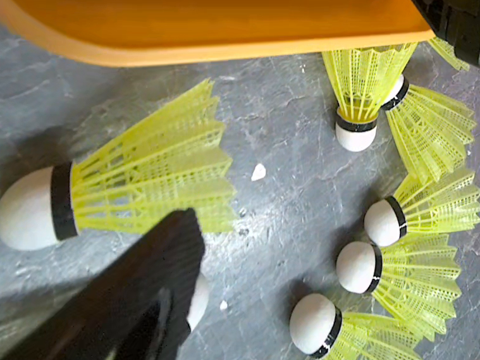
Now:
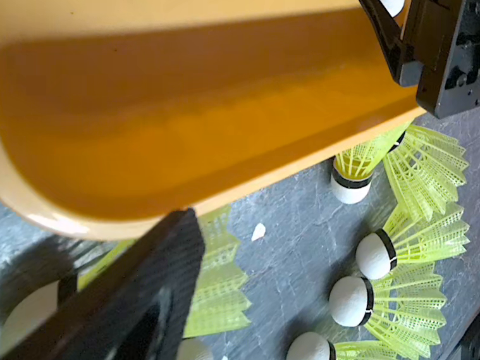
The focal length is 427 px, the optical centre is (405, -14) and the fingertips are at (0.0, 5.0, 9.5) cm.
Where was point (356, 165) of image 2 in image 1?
[357, 105]
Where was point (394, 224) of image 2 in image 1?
[404, 191]
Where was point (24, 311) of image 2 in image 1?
[19, 188]
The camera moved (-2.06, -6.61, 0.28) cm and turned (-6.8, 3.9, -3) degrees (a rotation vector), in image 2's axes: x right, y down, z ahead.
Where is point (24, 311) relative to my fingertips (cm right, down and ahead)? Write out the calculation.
Same point in image 1: (19, 188)
Lens distortion: small
Corrected for the turn = (19, 188) rotated by (6.8, -3.9, 3) degrees = (-26, 119)
Shift in y = 119 − 311 = -192 px
Pixels from centre = 119 − (-14) = 133 px
Depth = (focal length × move down − pixels from centre × move ahead) / shift = (427 × (-6.61) − 133 × 0.28) / (-192) = (-2822.47 − 37.24) / (-192) = -2859.71 / (-192) = 14.9 cm
Right of the camera ≈ -13.3 cm
Down from the camera ≈ 10.7 cm
Offset = (right, down, depth) − fingertips = (-13.3, 10.7, 14.9) − (0.0, 5.0, 9.5) = (-13.3, 5.7, 5.4) cm
Between the fingers? no
